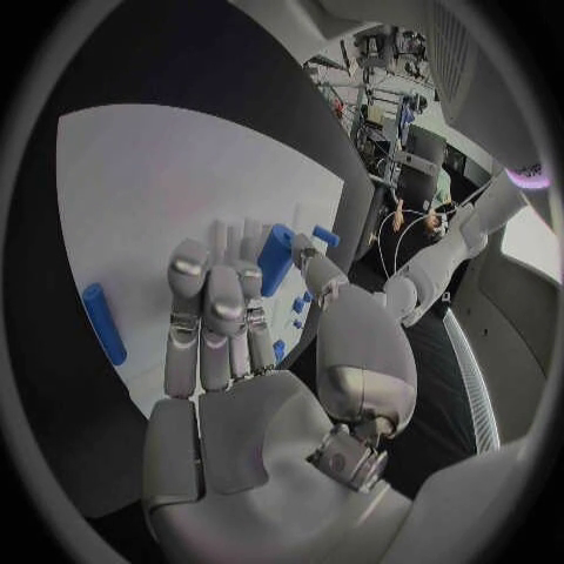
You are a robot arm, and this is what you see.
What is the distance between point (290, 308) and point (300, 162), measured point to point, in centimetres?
21.1 centimetres
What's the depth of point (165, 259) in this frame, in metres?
0.099 metres
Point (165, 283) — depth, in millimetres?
105 millimetres
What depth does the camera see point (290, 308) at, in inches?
12.2 inches
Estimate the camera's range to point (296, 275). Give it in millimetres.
268 millimetres
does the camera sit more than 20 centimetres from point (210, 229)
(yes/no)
No
